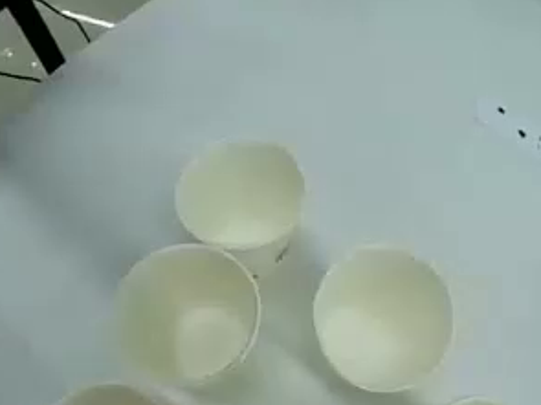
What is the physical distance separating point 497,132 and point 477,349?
0.724ft

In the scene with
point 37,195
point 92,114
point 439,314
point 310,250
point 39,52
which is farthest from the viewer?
point 39,52

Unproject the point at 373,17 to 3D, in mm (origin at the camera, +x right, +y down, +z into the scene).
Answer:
(143, -237, 446)

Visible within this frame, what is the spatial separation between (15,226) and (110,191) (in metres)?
0.099

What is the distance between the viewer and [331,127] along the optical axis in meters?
0.343

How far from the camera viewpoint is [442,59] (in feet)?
1.324

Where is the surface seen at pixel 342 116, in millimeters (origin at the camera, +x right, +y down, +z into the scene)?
(69, -80, 351)

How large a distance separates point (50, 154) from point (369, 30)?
39.2 centimetres

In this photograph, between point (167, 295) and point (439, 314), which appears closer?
point (439, 314)

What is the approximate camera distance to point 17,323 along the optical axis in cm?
24.6

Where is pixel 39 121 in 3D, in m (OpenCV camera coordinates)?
(-0.252, -0.096, 0.366)

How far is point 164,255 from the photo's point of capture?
0.196m

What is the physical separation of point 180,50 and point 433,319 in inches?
15.08

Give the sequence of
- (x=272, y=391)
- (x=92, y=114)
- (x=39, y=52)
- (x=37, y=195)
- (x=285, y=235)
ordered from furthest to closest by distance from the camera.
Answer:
(x=39, y=52)
(x=92, y=114)
(x=37, y=195)
(x=272, y=391)
(x=285, y=235)

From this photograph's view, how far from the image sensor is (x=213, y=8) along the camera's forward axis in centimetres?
46.6

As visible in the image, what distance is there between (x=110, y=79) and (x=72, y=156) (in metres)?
0.115

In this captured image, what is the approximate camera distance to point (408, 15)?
1.488ft

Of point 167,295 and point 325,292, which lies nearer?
point 325,292

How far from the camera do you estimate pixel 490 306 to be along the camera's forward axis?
254mm

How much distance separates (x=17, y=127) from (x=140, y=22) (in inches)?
8.63

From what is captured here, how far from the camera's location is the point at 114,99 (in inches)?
14.73

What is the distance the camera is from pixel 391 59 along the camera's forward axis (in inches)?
15.70

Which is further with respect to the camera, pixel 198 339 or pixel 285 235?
pixel 198 339
